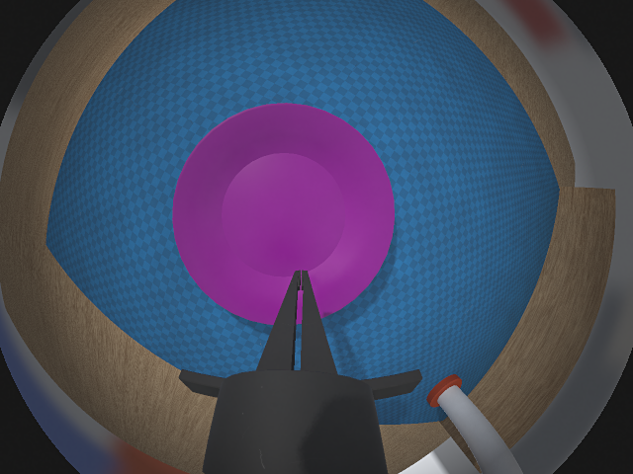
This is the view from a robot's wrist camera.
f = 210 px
camera-to-spot at (415, 222) distance = 24.2 cm
point-to-point distance the spot at (492, 228)–the plate at (283, 210) = 34.3 cm
the spot at (452, 110) vs the spot at (492, 228) closest = the spot at (452, 110)
depth at the plate at (283, 210) = 21.0 cm
the spot at (214, 321) z-depth = 21.9 cm
the spot at (148, 322) camera range = 20.4 cm
depth reading for the spot at (187, 263) = 18.2 cm
